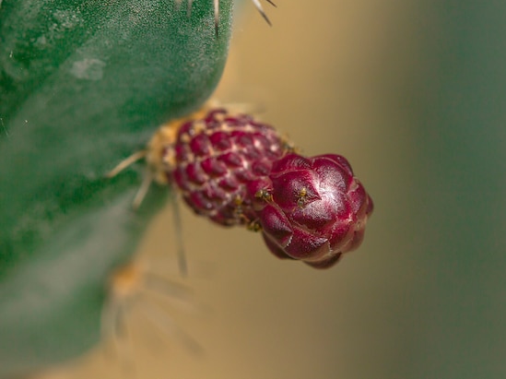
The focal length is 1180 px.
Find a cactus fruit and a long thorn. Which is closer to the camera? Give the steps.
Cactus fruit: at (264, 184), depth ≈ 16.0 cm
Long thorn: at (179, 235), depth ≈ 18.8 cm
Compare the depths: 16.0 < 18.8
Answer: cactus fruit
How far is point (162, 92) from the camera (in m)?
0.170
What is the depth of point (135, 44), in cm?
16.2
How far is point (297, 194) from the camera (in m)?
0.153
